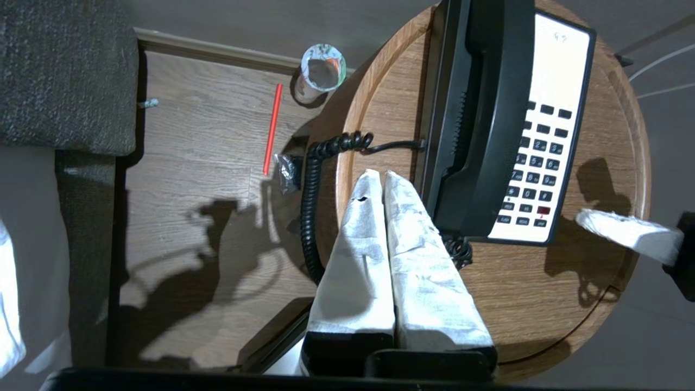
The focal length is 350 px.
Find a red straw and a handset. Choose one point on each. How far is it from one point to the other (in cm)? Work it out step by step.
Red straw: at (278, 88), depth ≈ 89.9 cm
Handset: at (500, 19), depth ≈ 25.8 cm
Gap across the image ≈ 33.0 cm
Depth gap = 89.9 − 25.8 = 64.1 cm
Distance = √(gap across the image² + depth gap²) = √(33.0² + 64.1²) = 72.1 cm
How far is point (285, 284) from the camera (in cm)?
90.6
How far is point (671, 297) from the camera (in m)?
0.76
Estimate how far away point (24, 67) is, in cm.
30.2
